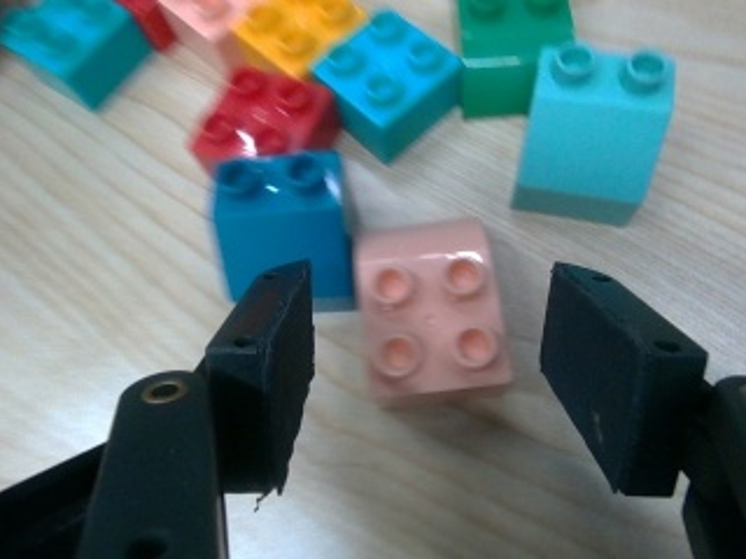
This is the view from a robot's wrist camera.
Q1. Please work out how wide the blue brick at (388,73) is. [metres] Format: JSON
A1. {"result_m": 0.034}

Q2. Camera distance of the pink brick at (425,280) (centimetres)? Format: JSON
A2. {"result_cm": 11.5}

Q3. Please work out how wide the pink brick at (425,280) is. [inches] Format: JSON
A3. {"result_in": 1.2}

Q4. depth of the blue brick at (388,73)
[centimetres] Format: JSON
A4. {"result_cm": 13.9}

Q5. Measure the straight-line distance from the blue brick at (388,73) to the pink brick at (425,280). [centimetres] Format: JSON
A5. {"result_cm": 6.2}

